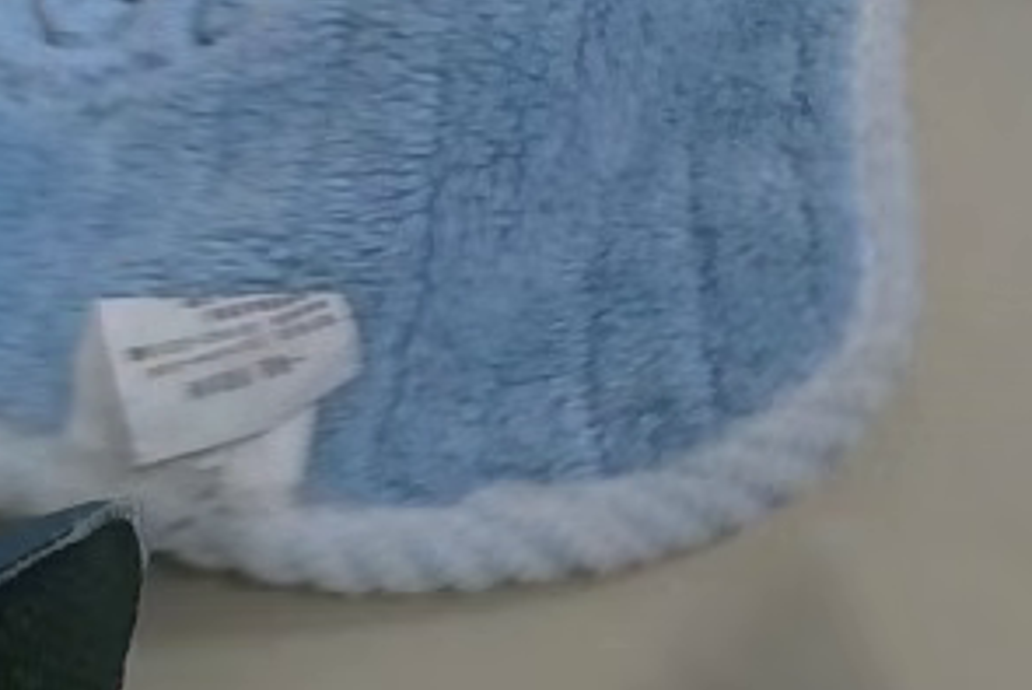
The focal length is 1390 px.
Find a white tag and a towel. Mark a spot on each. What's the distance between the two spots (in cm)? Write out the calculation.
White tag: pixel (208, 373), depth ≈ 13.5 cm
Towel: pixel (358, 152), depth ≈ 15.5 cm
Difference across the image ≈ 2.8 cm
Depth difference = 15.5 - 13.5 = 2.0 cm
Straight-line distance = sqrt(difference across the image^2 + depth difference^2) = sqrt(2.8^2 + 2.0^2) = 3.4 cm
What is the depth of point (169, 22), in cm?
16.6
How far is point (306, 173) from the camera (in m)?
0.153
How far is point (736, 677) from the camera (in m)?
0.131
